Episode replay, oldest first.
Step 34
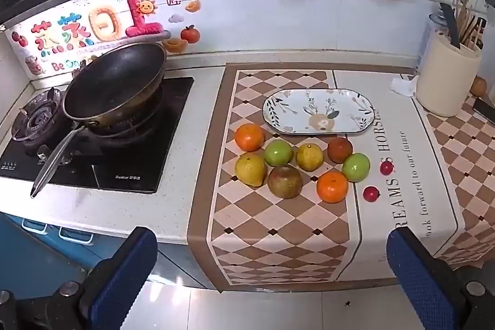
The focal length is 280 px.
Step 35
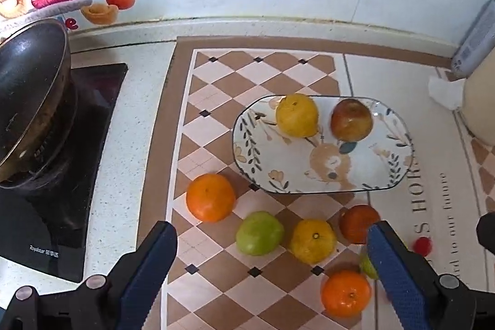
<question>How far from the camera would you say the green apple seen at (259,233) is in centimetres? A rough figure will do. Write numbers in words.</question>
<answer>Thirty-one centimetres</answer>
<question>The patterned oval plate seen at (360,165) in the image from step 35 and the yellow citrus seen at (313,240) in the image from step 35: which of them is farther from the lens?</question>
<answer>The patterned oval plate</answer>
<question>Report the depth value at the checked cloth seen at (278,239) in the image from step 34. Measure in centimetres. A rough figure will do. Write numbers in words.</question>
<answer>Forty-nine centimetres</answer>
